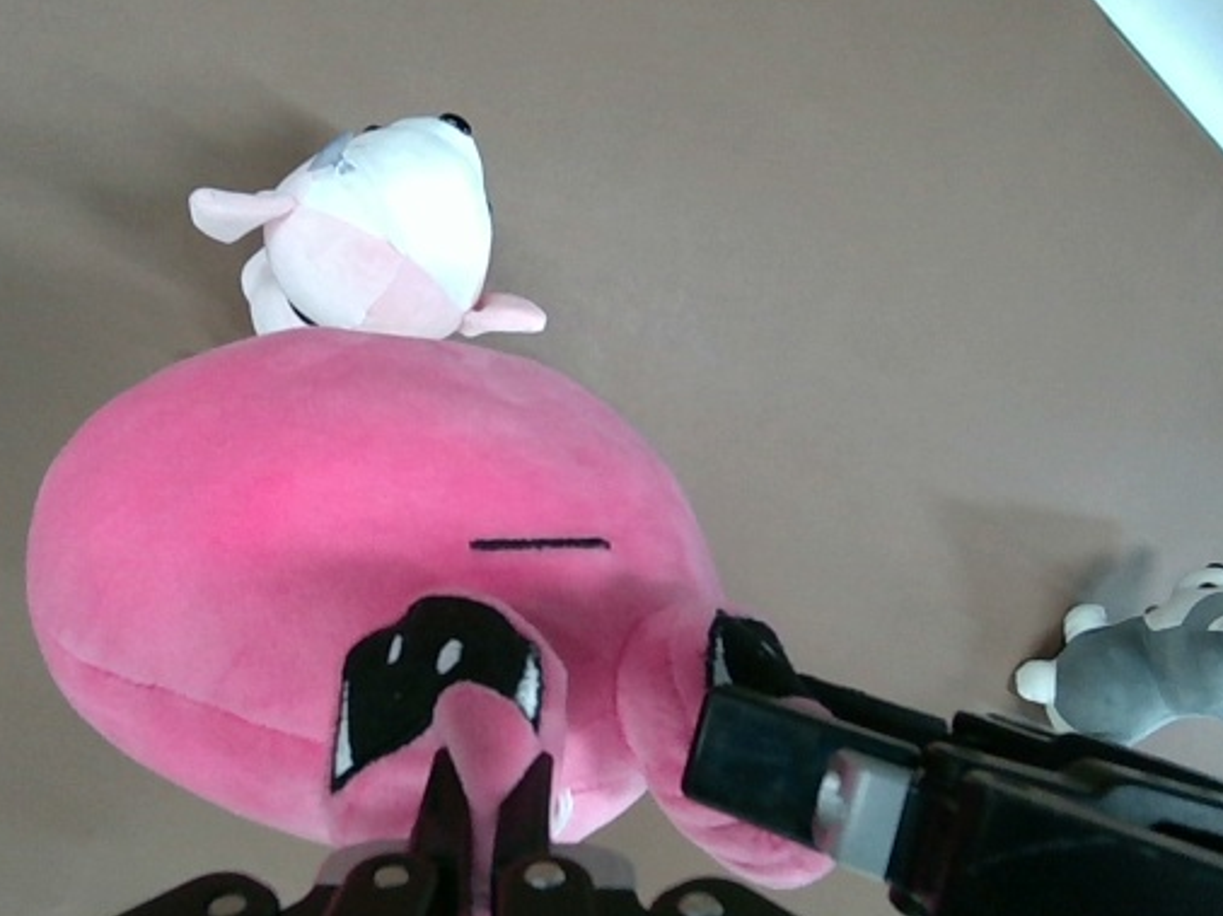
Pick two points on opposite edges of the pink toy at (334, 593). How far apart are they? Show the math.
Real span: about 15.4 cm
Edge pixels: (30, 560), (726, 637)
Span in pixels = sqrt((726 - 30)^2 + (637 - 560)^2) = 700 px
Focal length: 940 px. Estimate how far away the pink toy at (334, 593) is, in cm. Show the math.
Depth = focal length * real span / span in pixels = 940 * 15.4 / 700 = 20.7 cm
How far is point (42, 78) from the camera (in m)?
0.477
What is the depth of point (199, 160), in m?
0.512
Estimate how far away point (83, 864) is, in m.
0.594
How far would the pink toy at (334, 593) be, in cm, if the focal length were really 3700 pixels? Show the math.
Depth = focal length * real span / span in pixels = 3700 * 15.4 / 700 = 81.4 cm
